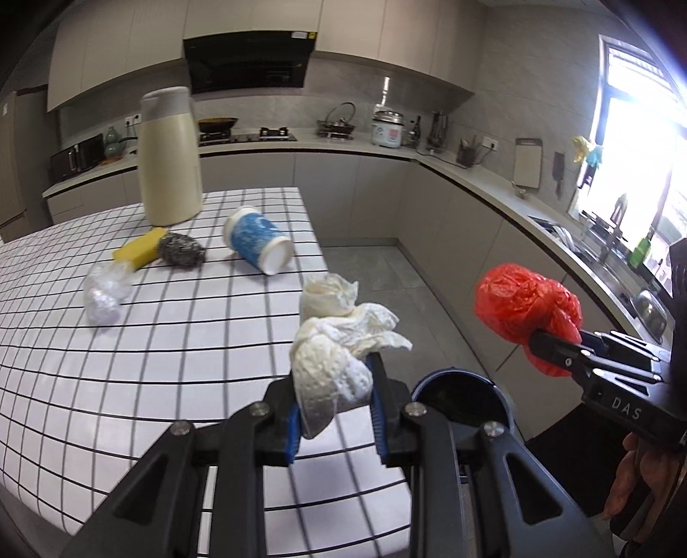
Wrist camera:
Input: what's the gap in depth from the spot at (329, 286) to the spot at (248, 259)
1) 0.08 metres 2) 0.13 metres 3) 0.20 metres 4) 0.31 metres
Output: 3)
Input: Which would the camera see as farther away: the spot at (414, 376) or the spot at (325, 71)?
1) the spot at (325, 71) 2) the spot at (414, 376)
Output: 1)
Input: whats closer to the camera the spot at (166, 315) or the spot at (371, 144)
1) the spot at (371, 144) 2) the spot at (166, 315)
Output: 2)
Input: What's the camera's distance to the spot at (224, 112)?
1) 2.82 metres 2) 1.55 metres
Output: 2)
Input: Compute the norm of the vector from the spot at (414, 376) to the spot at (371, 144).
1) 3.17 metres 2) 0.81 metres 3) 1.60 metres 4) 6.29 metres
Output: 3)
